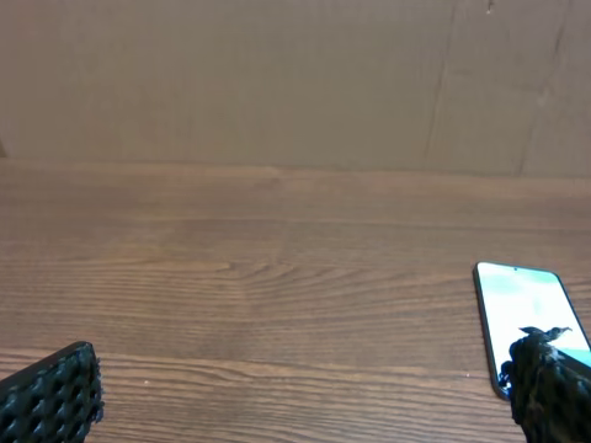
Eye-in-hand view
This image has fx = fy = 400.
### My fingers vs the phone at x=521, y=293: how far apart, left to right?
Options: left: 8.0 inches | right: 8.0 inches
right: 8.0 inches

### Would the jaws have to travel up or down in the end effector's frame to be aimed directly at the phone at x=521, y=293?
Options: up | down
down

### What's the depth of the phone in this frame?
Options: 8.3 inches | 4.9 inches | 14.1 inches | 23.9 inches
14.1 inches

